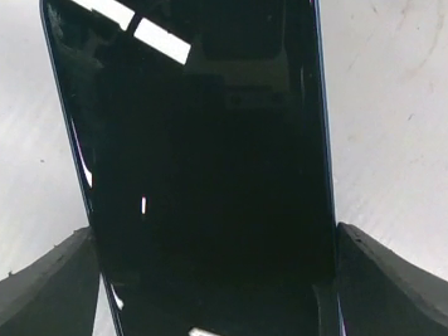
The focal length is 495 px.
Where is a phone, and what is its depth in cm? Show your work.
Pixel: (198, 148)
Edges: (83, 191), (330, 166)
Span in pixels = sqrt((330 - 83)^2 + (191 - 166)^2) = 248 px
True span: about 7.2 cm
Depth = focal length * true span / span in pixels = 495 * 7.2 / 248 = 14.4 cm
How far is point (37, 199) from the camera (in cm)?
20.7
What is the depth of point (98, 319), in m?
0.205
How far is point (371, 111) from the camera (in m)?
0.213
